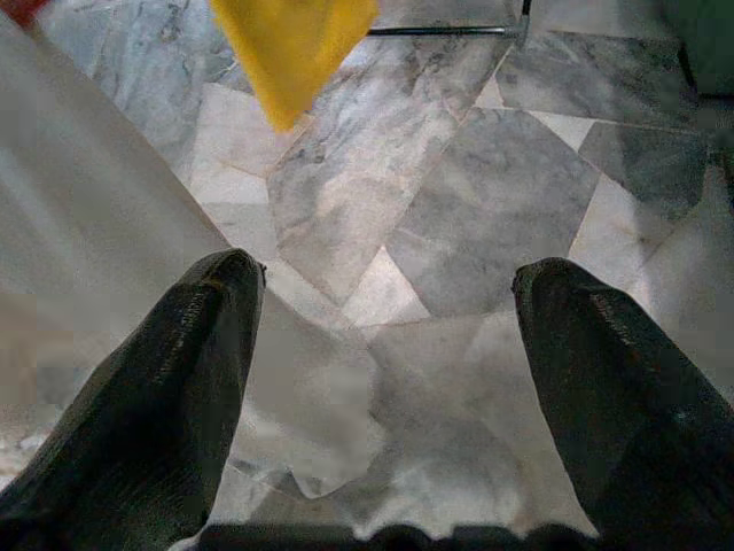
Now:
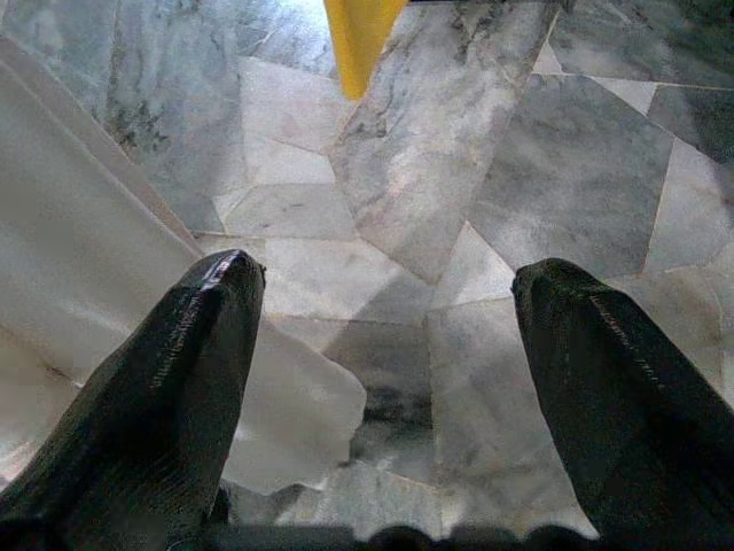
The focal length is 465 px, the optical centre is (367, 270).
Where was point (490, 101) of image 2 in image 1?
[428, 132]
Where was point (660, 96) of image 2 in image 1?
[594, 133]
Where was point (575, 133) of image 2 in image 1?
[504, 166]
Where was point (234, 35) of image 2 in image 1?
[204, 62]
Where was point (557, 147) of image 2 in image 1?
[484, 179]
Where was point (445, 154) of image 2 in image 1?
[375, 181]
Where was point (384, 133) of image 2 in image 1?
[322, 159]
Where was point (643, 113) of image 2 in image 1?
[575, 148]
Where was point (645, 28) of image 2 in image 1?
[591, 66]
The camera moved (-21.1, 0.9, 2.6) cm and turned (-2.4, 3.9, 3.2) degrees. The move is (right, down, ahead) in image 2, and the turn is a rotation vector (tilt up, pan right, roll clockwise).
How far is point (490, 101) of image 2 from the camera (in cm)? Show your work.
In image 1: (428, 132)
Lens distortion: small
Corrected for the turn = (428, 132) rotated by (2.4, -3.9, -3.2) degrees = (388, 109)
Disparity in x = 388 - 490 = -102 px
Pixels from centre = 388 - 367 = 21 px
Depth = (focal length * move right - pixels from centre * move ahead) / disparity = (465 * (-21.1) - 21 * 2.6) / (-102) = (-9811.5 - 54.6) / (-102) = -9866.1 / (-102) = 96.7 cm
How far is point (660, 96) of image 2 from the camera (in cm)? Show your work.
In image 1: (594, 133)
Lens distortion: small
Corrected for the turn = (594, 133) rotated by (2.4, -3.9, -3.2) degrees = (550, 105)
Disparity in x = 550 - 660 = -110 px
Pixels from centre = 550 - 367 = 183 px
Depth = (focal length * move right - pixels from centre * move ahead) / disparity = (465 * (-21.1) - 183 * 2.6) / (-110) = (-9811.5 - 475.8) / (-110) = -10287.3 / (-110) = 93.5 cm
